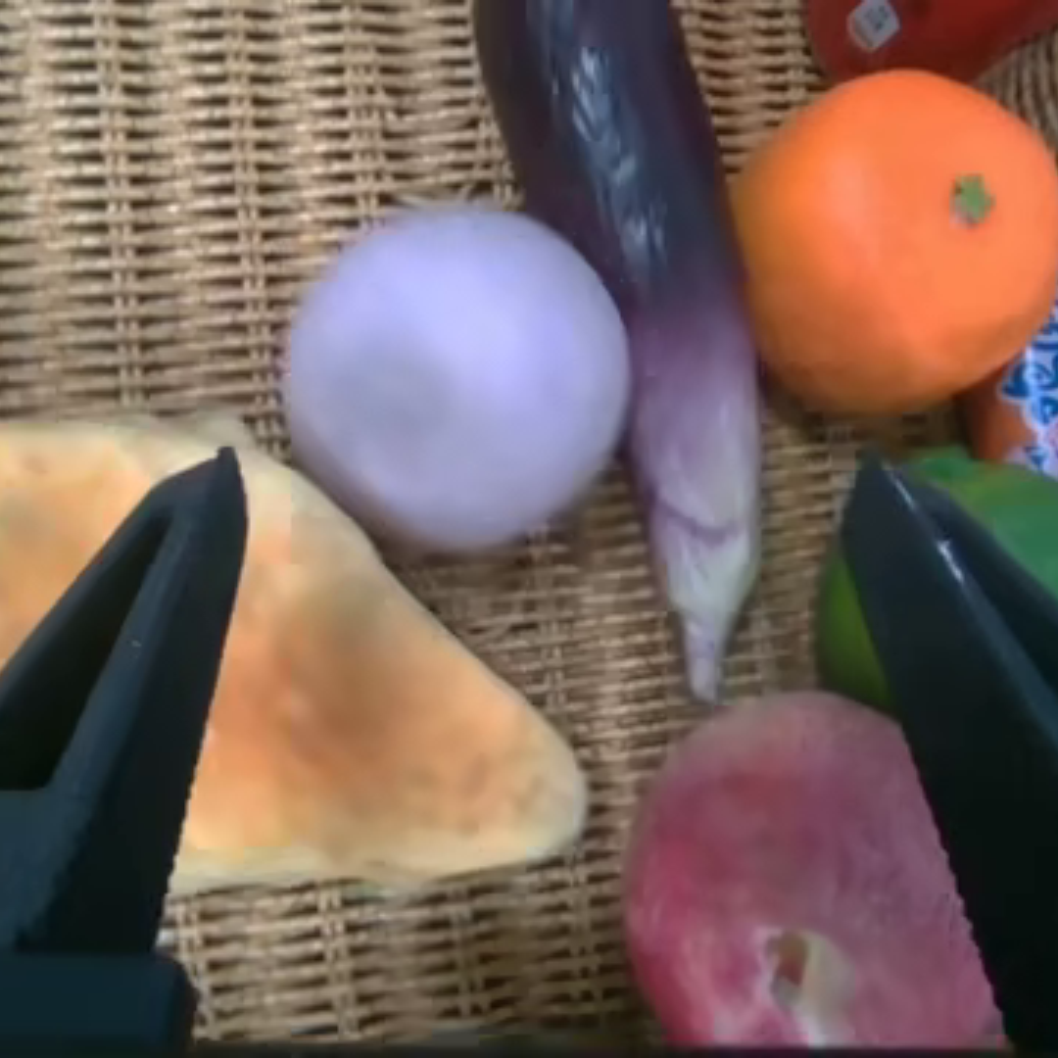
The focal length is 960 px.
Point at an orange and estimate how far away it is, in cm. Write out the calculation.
Pixel: (900, 218)
Edges: (877, 73), (930, 404)
Span in the image = √((930 - 877)² + (404 - 73)²) = 335 px
Real span ≈ 7.0 cm
Distance = focal length × real span / span in the image = 960 × 7.0 / 335 = 20.1 cm
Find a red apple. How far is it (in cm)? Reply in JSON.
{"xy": [794, 927], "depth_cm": 16.2}
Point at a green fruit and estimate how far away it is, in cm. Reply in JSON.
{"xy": [1056, 533], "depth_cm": 18.7}
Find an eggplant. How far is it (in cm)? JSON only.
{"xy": [586, 72], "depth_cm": 18.0}
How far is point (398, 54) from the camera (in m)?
0.223
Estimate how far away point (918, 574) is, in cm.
10.8
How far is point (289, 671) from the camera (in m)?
0.159
